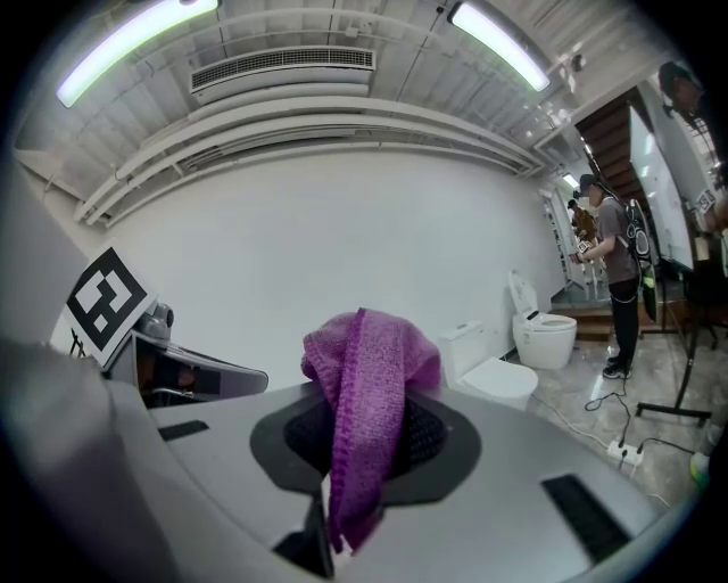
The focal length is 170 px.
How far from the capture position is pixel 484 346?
1179 mm

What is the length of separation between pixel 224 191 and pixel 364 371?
1.861 m

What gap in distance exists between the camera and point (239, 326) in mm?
1100

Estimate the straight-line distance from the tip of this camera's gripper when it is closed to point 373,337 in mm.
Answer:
34

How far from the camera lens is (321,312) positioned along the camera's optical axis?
1.271m

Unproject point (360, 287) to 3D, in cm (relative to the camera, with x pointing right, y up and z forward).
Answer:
(-5.6, 2.5, 135.9)

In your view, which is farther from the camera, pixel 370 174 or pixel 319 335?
pixel 370 174

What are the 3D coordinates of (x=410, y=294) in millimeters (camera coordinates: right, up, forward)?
(370, -32, 1456)

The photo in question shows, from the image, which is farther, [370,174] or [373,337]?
[370,174]

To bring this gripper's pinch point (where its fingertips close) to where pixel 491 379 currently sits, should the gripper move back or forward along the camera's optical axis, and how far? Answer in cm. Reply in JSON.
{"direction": "forward", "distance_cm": 79.2}

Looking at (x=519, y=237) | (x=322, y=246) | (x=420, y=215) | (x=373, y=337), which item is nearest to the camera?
(x=373, y=337)

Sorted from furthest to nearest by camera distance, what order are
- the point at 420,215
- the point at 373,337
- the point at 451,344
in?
1. the point at 420,215
2. the point at 451,344
3. the point at 373,337

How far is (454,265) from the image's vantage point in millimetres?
1603

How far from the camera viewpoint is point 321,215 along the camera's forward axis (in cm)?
132.7

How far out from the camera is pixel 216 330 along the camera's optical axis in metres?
1.046

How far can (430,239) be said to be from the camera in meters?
1.558

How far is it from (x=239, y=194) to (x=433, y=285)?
191.2cm

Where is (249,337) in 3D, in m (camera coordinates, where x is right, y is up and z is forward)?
(-0.874, -0.350, 1.114)

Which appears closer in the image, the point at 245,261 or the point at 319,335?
the point at 319,335

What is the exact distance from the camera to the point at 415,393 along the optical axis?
78mm

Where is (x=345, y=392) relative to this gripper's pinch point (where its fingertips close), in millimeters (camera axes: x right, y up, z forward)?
(-3, 6, -34)

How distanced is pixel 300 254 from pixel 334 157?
1.021m

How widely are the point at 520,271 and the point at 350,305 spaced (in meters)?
2.356

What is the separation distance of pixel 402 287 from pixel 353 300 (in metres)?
0.432

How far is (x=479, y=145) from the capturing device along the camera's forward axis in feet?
4.919

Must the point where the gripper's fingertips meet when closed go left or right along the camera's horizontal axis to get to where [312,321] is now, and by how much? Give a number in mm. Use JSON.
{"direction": "left", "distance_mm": 405}

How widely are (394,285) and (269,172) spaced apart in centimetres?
150.6
